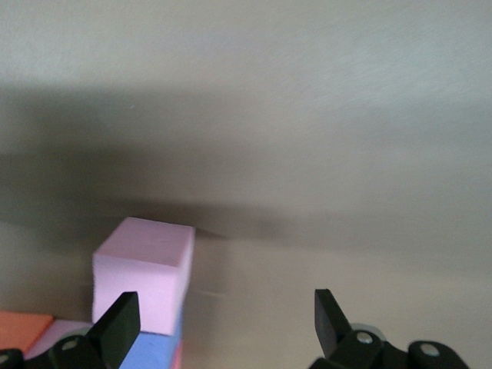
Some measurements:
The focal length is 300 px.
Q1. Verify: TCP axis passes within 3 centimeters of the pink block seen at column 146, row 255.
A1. no

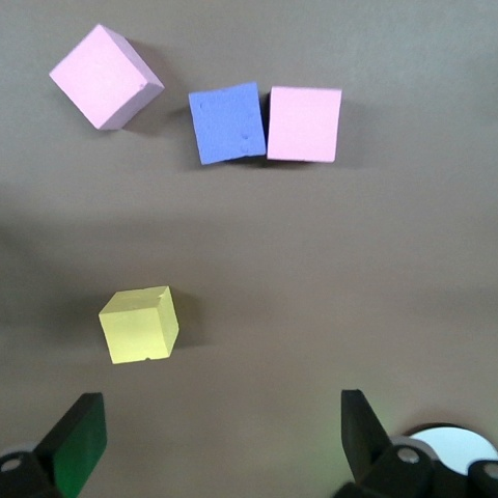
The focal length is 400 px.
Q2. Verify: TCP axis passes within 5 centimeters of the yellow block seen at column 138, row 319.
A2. no

